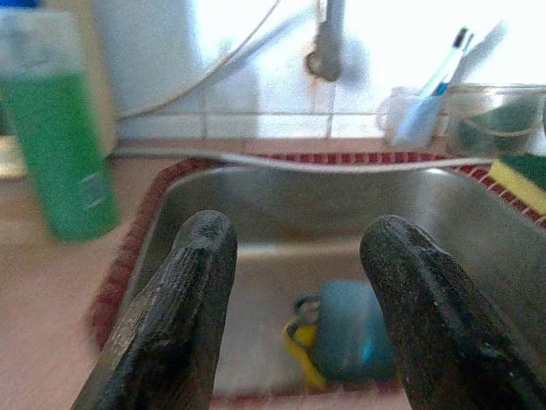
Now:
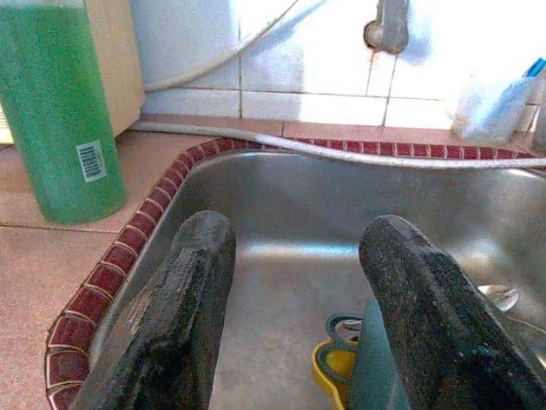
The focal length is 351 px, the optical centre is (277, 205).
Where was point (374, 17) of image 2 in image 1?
[314, 49]
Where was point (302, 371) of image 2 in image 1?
[276, 348]
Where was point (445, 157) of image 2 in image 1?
[380, 162]
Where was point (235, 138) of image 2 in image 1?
[204, 157]
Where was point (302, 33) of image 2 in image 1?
[255, 63]
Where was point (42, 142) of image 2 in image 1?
[54, 178]
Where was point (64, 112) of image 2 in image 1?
[71, 153]
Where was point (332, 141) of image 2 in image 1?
[286, 154]
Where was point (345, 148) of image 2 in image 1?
[298, 160]
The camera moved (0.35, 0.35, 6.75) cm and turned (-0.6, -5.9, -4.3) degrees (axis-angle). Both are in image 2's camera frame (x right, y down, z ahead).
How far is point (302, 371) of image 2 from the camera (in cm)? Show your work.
Match in image 1: (276, 348)
Lens distortion: small
Without the rotation = (276, 348) rotated by (0.6, 5.9, 4.3) degrees = (302, 345)
Disparity in y = 345 - 371 = -26 px
Pixels from centre = 345 - 205 = 140 px
Depth = (focal length · move down - pixels from centre · move ahead) / disparity = (351 · 0.35 - 140 · 6.75) / (-26) = (122.85 - 945) / (-26) = -822.15 / (-26) = 31.6 cm
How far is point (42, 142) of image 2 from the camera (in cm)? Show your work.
Match in image 1: (54, 178)
Lens distortion: small
Without the rotation = (54, 178) rotated by (0.6, 5.9, 4.3) degrees = (104, 162)
Disparity in x = 104 - 42 = 62 px
Pixels from centre = 104 - 277 = -173 px
Depth = (focal length · move right - pixels from centre · move ahead) / disparity = (351 · 0.35 - (-173) · 6.75) / 62 = (122.85 - (-1167.75)) / 62 = 1290.6 / 62 = 20.8 cm
